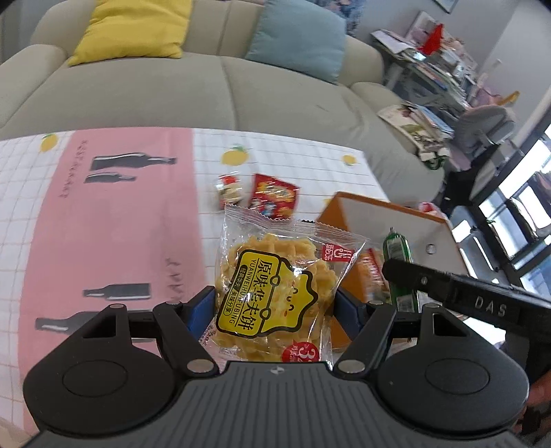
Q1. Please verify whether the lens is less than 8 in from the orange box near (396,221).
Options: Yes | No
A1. No

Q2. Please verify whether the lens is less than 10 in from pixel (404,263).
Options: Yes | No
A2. Yes

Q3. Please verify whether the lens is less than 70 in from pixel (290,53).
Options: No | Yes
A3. Yes

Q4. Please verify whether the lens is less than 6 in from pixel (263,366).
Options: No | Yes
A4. Yes

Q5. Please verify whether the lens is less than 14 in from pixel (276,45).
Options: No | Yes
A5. No

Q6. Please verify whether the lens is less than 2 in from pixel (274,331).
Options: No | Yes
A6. No

